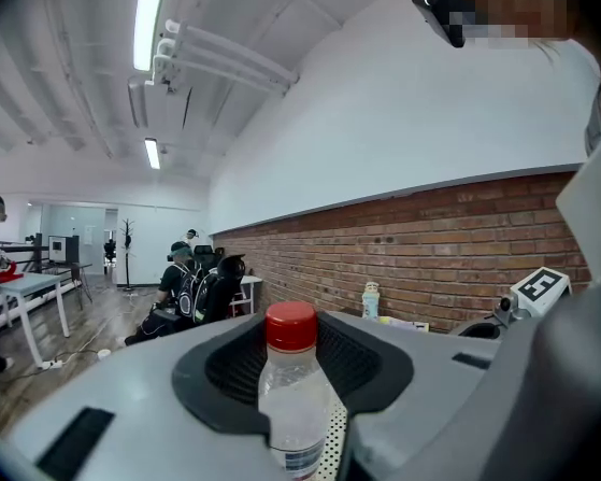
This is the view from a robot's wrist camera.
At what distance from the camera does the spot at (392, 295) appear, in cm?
83 cm, roughly.
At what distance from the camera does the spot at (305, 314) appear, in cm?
10 cm, roughly.
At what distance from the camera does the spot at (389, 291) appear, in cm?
85 cm, roughly.
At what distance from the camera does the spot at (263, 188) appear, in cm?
166 cm, roughly.
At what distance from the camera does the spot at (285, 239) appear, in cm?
159 cm, roughly.
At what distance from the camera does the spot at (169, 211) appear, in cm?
358 cm, roughly.
